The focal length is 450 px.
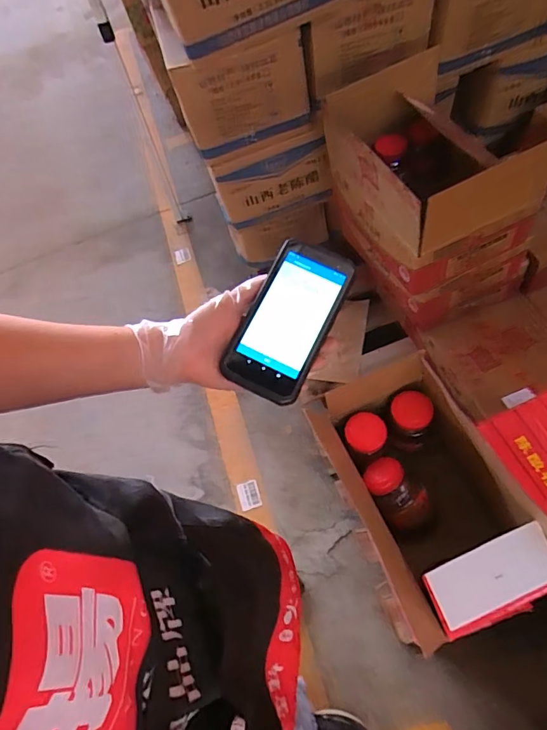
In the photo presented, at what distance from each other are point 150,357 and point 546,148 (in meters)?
0.77

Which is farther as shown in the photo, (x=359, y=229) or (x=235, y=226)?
(x=235, y=226)

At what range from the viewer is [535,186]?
0.84m

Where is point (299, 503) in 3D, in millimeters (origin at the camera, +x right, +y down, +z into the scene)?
(71, 384, 1250)

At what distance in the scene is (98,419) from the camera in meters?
1.40

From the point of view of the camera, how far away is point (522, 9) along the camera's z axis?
44.45 inches

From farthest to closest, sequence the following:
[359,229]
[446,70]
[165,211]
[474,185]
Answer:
1. [165,211]
2. [446,70]
3. [359,229]
4. [474,185]

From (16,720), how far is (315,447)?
45.14 inches

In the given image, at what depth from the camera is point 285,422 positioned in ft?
4.37

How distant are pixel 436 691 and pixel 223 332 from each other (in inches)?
40.17

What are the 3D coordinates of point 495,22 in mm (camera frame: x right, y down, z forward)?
(559, -861, 1135)

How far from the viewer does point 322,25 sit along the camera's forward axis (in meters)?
0.98

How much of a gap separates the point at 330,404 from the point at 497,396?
470mm

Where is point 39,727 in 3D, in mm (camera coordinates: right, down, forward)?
(-91, 140, 174)

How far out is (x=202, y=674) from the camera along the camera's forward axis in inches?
13.56

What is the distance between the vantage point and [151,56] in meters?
1.99

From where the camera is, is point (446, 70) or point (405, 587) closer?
point (405, 587)

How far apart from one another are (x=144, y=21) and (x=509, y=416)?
189.4 cm

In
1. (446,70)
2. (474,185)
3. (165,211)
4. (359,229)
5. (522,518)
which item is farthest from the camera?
(165,211)

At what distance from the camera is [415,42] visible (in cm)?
110.5

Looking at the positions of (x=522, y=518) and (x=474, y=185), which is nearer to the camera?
(x=522, y=518)

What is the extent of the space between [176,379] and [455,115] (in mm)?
1296

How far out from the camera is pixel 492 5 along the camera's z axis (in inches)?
43.39
